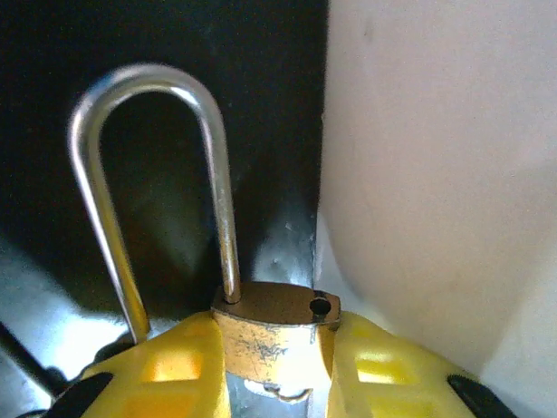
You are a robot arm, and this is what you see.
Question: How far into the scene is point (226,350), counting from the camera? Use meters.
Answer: It's 0.086 meters away.

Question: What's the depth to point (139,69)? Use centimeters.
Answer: I'd say 6.0 centimeters.

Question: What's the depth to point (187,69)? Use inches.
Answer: The depth is 2.5 inches.

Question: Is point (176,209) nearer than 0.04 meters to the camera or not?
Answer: Nope

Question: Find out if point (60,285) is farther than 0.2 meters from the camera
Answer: Nope

